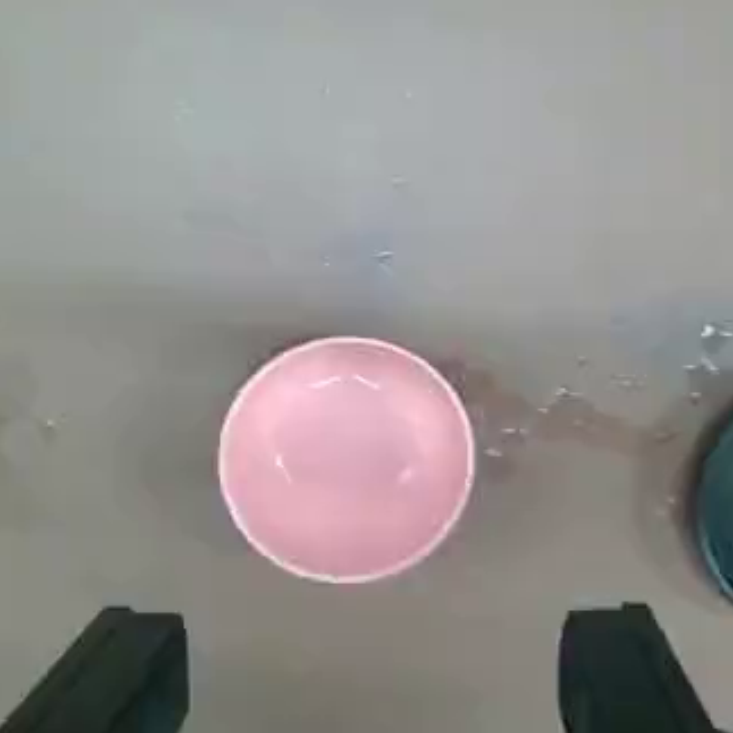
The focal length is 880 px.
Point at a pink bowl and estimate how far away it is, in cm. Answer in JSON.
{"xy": [346, 452], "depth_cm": 50.5}
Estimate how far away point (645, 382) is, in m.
0.534
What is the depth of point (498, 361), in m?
0.522
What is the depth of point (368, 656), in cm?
54.3
